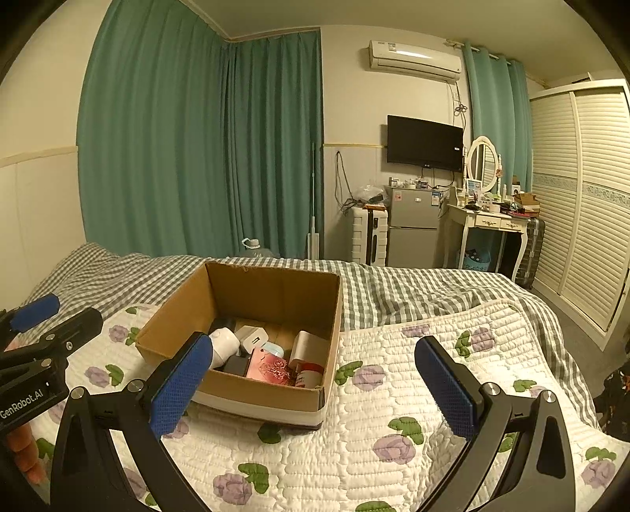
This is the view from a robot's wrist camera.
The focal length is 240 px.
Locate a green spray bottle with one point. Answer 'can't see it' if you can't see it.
can't see it
between the spot at pixel <408, 126> and the spot at pixel <175, 414> which is further from camera
I'd go with the spot at pixel <408, 126>.
Need the farther of the spot at pixel <297, 169> and the spot at pixel <426, 424> from the camera.
Looks like the spot at pixel <297, 169>.
Give a pixel on a white bottle, and its distance along the optical axis in cm. Answer 'can't see it' if you can't see it.
<225, 347>, 29.2 cm
